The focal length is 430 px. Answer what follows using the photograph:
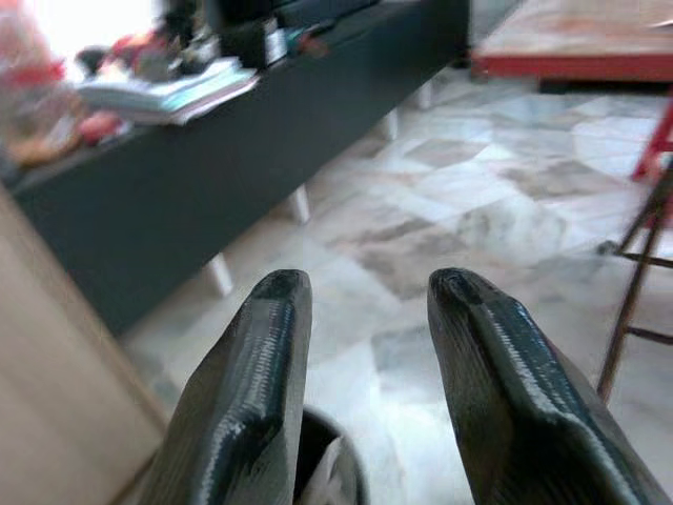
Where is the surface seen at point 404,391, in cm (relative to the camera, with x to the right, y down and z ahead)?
(13.1, 29.6, 89.8)

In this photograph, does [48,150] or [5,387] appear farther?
[48,150]

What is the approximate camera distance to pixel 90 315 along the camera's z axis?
23.59 inches

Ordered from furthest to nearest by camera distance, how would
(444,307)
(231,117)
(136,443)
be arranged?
(231,117)
(136,443)
(444,307)

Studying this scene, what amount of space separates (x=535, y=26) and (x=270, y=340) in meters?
0.451

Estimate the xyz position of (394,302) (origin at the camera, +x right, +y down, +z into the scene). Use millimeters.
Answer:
(136, 131, 1100)

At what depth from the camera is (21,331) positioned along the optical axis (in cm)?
52.6

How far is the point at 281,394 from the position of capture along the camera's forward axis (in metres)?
0.059

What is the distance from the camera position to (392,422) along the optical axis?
2.786 feet

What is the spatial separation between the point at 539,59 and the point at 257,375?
37.4cm

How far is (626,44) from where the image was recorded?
0.328m

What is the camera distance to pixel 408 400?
34.76 inches

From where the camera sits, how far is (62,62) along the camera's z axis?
2.703 feet

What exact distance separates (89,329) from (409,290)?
0.750 metres

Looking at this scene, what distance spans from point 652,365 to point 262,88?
102.6 centimetres

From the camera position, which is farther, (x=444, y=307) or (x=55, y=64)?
(x=55, y=64)

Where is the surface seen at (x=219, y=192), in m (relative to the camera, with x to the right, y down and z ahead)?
(-0.271, -0.131, 0.940)

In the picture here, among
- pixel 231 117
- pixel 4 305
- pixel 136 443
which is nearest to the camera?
pixel 4 305

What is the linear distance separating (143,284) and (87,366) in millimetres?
257

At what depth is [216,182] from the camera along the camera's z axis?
92.7cm

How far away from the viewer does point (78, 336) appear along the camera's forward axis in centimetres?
59.1

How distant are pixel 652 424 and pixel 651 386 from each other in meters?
0.085
